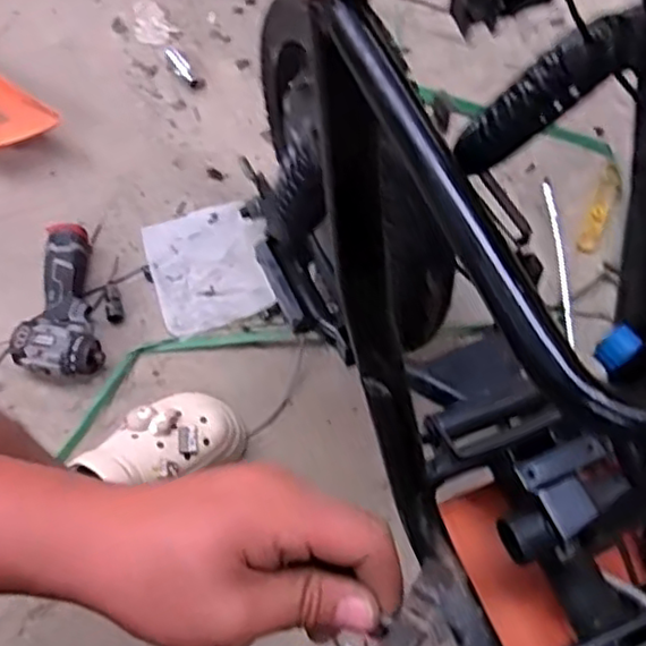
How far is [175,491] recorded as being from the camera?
0.937ft

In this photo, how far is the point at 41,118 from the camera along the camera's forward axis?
1041 mm

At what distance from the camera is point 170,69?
1.17 metres

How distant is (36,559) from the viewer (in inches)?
10.61

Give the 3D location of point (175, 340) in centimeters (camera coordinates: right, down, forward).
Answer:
(-20.0, 2.4, 96.6)

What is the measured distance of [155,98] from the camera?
1160 millimetres

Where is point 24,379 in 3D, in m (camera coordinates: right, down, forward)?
(-0.395, 0.075, 0.935)

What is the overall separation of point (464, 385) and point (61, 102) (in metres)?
0.85

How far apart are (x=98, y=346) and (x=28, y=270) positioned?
0.18 m

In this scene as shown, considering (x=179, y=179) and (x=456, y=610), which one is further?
(x=179, y=179)

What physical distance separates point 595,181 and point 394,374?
0.74m

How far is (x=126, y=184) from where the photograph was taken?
1078mm

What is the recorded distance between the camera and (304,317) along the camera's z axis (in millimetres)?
682

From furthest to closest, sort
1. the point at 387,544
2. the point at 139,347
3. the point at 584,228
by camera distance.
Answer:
the point at 584,228 → the point at 139,347 → the point at 387,544

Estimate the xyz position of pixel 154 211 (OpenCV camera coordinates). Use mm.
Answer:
(-249, -164, 1064)

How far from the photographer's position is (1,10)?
1.24 meters

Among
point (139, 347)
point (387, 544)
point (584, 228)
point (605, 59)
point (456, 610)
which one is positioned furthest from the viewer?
point (584, 228)

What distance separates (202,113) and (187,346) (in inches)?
15.54

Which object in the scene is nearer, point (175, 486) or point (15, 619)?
point (175, 486)

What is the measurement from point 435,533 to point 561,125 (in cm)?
78.5

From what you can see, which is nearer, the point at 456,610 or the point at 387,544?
the point at 387,544

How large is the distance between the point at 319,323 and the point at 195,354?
0.34 m

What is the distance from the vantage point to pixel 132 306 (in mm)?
999
